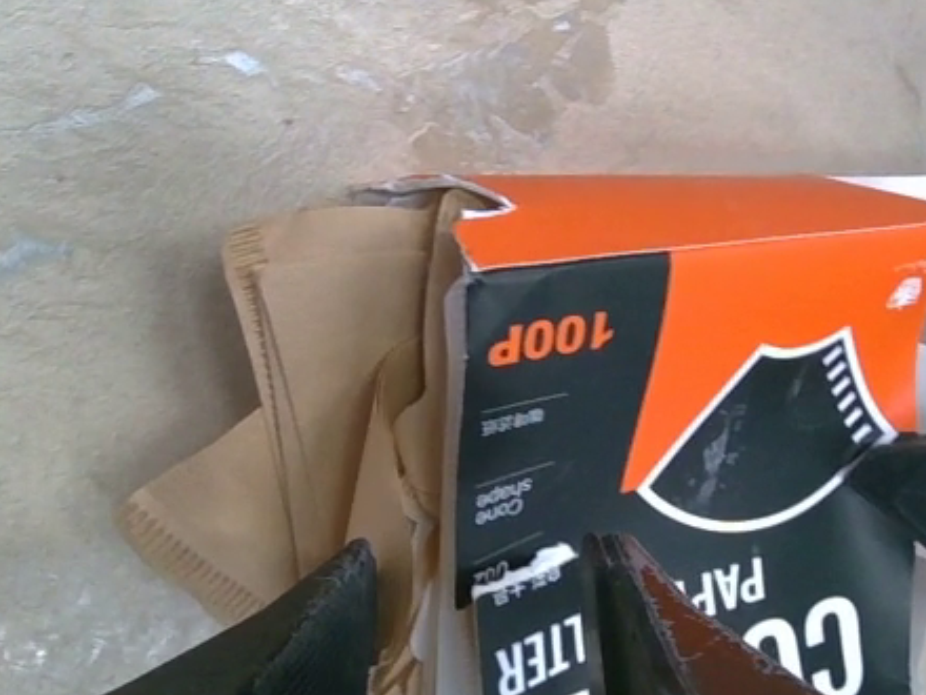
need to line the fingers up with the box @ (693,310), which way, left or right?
right
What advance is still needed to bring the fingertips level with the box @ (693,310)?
50 millimeters
